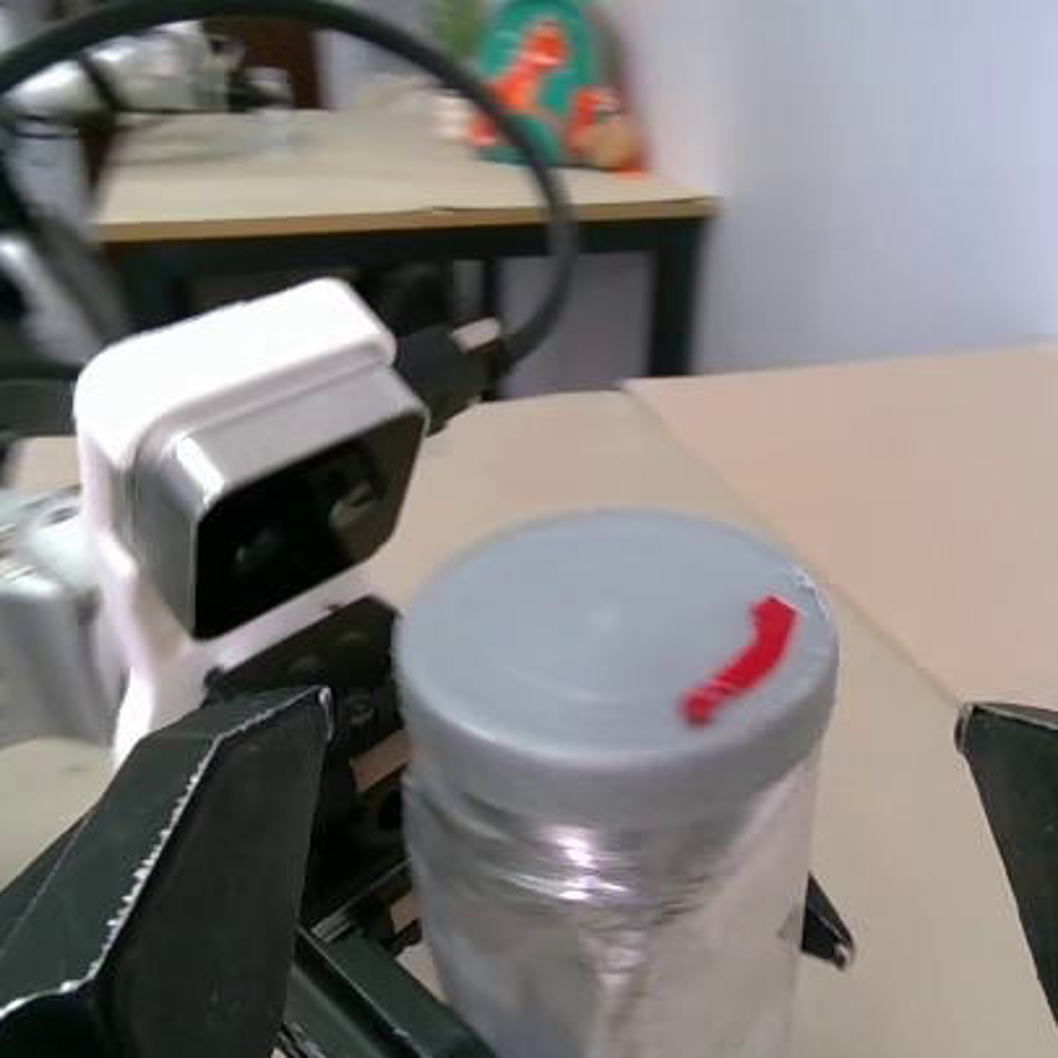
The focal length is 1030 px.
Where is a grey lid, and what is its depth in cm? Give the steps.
Position in the image: (553, 652)
Opposite edges: (397, 668), (835, 668)
Size in pixels = 835 − 397 = 438 px
True size ≈ 4.7 cm
Depth = focal length × true size / size in pixels = 1030 × 4.7 / 438 = 11.1 cm
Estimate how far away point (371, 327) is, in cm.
14.6
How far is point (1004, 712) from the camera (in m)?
0.096
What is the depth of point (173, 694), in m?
0.168
